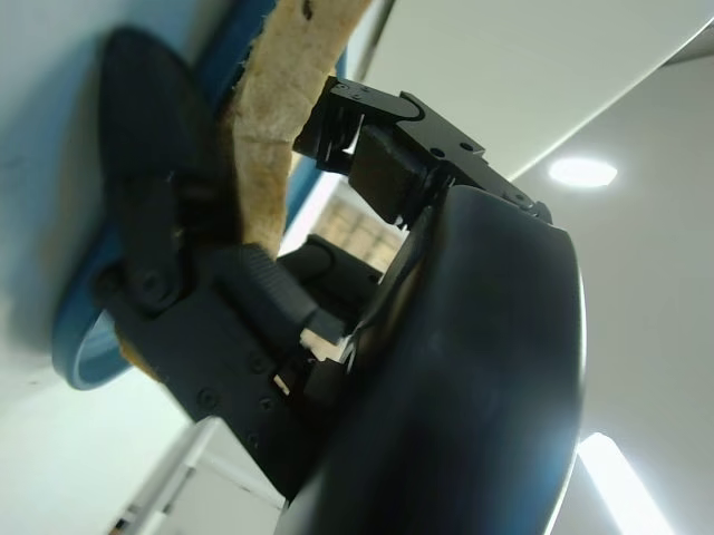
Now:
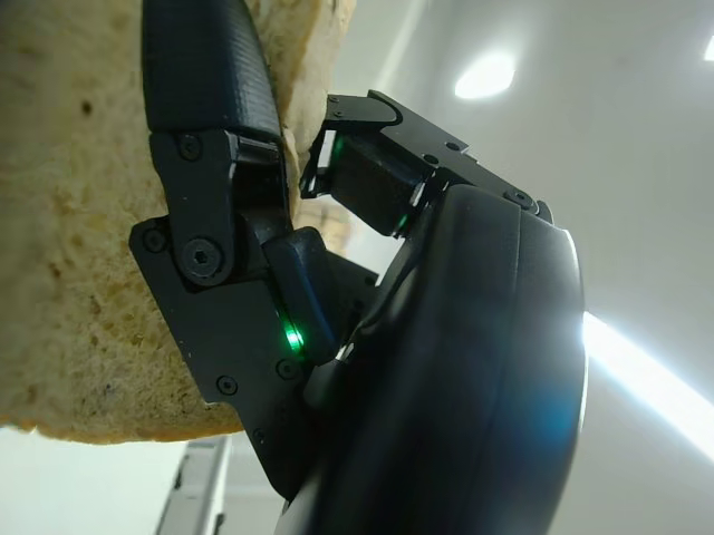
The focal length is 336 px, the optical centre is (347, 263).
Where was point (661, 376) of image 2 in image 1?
out of view
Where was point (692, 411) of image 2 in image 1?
out of view
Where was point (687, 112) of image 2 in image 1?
out of view
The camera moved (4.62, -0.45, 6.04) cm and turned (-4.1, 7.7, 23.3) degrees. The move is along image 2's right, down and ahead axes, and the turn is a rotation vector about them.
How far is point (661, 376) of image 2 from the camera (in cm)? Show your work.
Match in image 1: out of view, so can't triangulate
Depth ≈ 141.1 cm
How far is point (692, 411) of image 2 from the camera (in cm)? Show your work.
Match in image 1: out of view, so can't triangulate
Depth ≈ 128.5 cm
